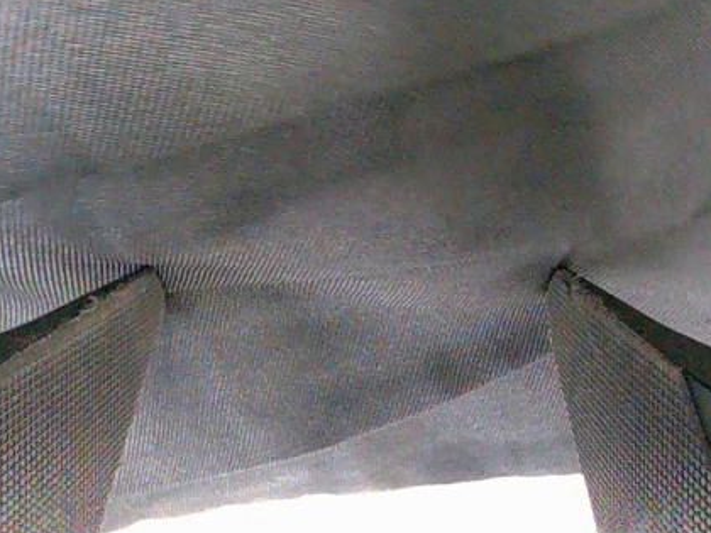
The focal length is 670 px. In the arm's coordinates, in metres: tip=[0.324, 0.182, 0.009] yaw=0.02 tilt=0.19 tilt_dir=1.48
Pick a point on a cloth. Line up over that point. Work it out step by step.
Cloth: at (363, 48)
Going straight down, the gripper lands at: (351, 280)
Error right in the picture ≈ 0.004 m
Error up in the picture ≈ 0.060 m
Picture right, in the arm's axes = (cos(yaw), sin(yaw)) = (cos(0.02), sin(0.02)) = (1.000, 0.020)
Picture up, in the arm's axes = (-sin(yaw), cos(yaw)) = (-0.020, 1.000)
Move = error right * picture right + error up * picture up = 0.004 * (1.000, 0.020) + 0.060 * (-0.020, 1.000) = (0.003, 0.060) m
Target = tip + move = (0.324, 0.182) + (0.003, 0.060) = (0.327, 0.242) m
Distance to move = sqrt(0.003^2 + 0.060^2) = 0.060 m
Lined up before the move (within 0.02 m)? 0.060 >= 0.02, so no
